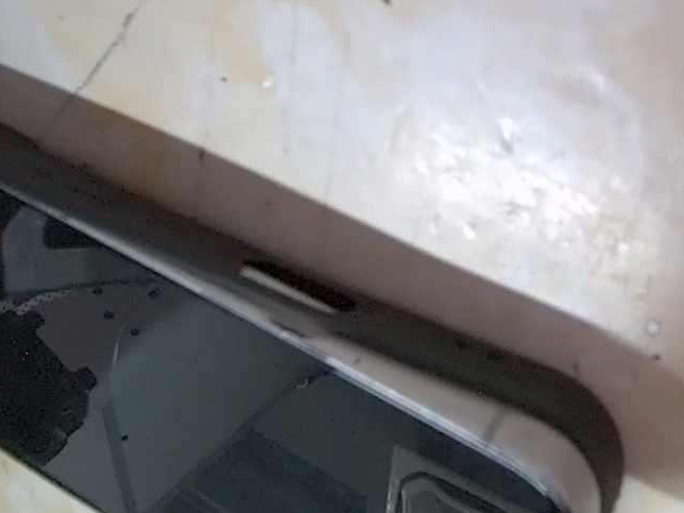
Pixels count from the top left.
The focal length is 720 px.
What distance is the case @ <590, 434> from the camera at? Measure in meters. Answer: 0.091 meters or so.
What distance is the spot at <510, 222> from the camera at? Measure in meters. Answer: 0.088 meters or so.
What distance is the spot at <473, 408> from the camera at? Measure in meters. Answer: 0.094 meters or so.
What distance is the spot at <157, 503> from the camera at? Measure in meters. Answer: 0.163 meters or so.
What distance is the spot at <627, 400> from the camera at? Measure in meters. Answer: 0.091 meters or so.
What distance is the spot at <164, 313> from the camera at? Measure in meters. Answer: 0.127 meters or so.
